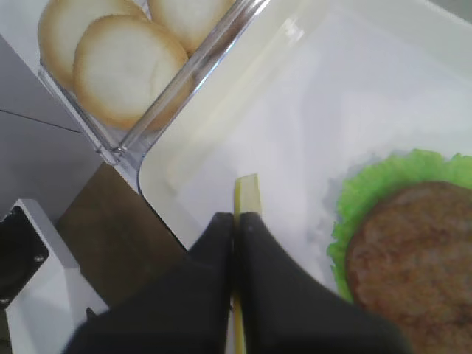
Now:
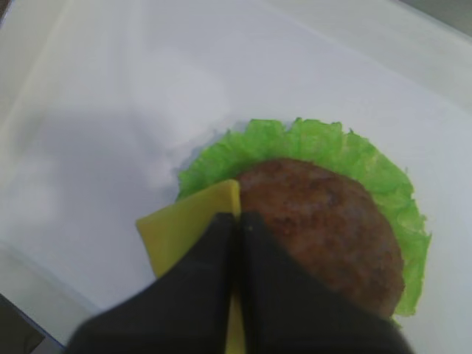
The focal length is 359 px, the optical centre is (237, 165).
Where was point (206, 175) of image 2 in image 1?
[366, 187]
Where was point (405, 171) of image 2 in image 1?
out of view
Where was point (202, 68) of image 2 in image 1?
[369, 104]
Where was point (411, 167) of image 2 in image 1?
out of view
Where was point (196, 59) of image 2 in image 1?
[365, 96]
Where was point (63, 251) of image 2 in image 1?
hidden
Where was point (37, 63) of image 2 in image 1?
[237, 86]
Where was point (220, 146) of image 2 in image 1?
[382, 166]
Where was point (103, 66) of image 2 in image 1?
[287, 93]
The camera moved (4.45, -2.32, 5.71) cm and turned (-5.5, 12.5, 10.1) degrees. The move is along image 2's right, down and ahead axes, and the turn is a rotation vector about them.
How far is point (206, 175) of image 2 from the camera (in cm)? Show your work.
Same point in image 1: (366, 187)
Lens distortion: small
Without the rotation = (366, 187) rotated by (5.5, -12.5, -10.1) degrees = (282, 137)
Disparity in x = 282 - 206 = 76 px
Pixels from centre = 282 - 237 = 45 px
Depth = (focal length · move right - pixels from centre · move ahead) / disparity = (359 · 4.45 - 45 · 5.71) / 76 = (1597.55 - 256.95) / 76 = 1340.6 / 76 = 17.6 cm
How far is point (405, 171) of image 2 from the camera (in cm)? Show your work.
Same point in image 1: out of view, so can't triangulate
Estimated depth ≈ 18.0 cm
